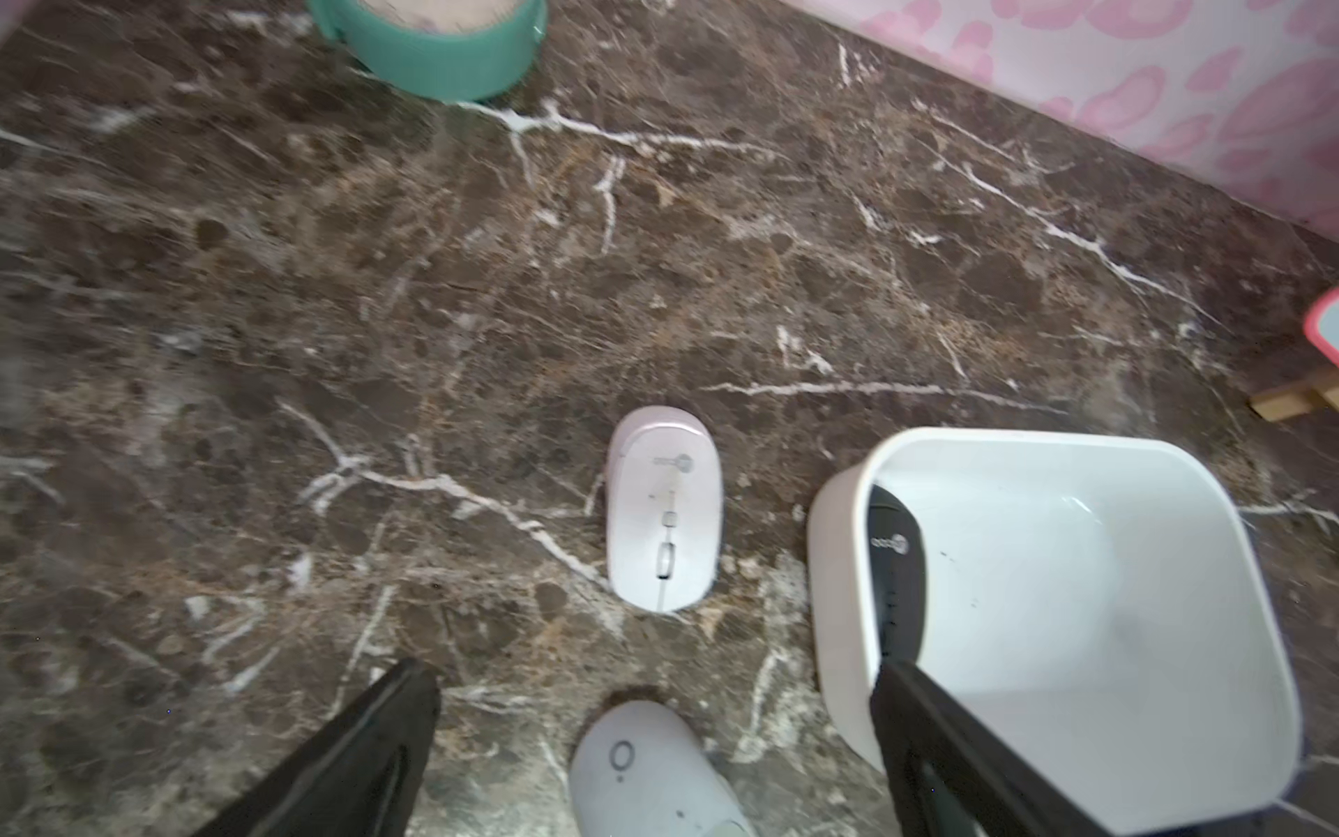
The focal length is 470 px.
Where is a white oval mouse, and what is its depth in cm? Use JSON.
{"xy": [664, 506], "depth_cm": 22.7}
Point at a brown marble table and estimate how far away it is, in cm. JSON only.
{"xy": [362, 326], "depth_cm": 24.6}
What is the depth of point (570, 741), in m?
0.219
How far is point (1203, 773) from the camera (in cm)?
23.0
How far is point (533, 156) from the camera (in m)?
0.295
